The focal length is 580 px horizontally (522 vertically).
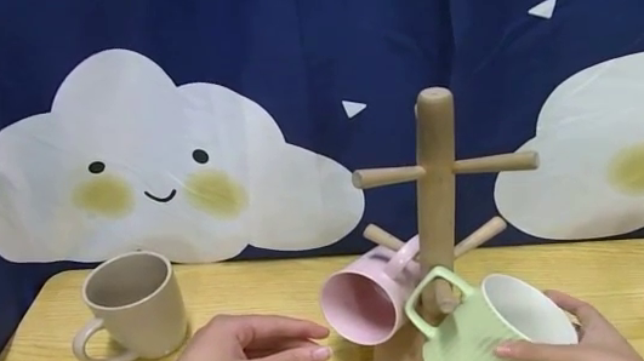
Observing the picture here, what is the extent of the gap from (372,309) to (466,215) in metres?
0.18

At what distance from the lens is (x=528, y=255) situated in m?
0.67

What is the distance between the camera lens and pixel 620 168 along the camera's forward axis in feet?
2.01

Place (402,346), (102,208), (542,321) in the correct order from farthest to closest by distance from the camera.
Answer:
(102,208)
(402,346)
(542,321)

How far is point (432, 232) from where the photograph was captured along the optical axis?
455 millimetres

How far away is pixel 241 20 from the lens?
558 mm

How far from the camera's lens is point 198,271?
712mm

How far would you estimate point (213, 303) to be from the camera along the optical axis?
0.66 metres

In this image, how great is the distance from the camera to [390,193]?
26.09 inches

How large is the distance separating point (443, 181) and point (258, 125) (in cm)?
24.9

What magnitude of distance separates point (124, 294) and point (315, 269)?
0.760ft

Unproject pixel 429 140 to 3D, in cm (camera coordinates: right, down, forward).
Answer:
(7.4, -3.0, 40.7)

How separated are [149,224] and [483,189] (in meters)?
0.39

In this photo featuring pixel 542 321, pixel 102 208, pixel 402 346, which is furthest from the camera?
pixel 102 208

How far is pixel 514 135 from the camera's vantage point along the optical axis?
23.75 inches

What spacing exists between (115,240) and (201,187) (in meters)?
0.16

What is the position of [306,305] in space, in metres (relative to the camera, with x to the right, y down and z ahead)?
(-0.017, 0.154, 0.630)

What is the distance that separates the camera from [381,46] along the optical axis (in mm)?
564

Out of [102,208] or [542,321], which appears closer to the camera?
[542,321]

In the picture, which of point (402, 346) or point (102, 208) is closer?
point (402, 346)

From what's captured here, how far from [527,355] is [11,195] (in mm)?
567

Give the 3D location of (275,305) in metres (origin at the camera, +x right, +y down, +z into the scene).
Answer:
(-0.053, 0.158, 0.643)
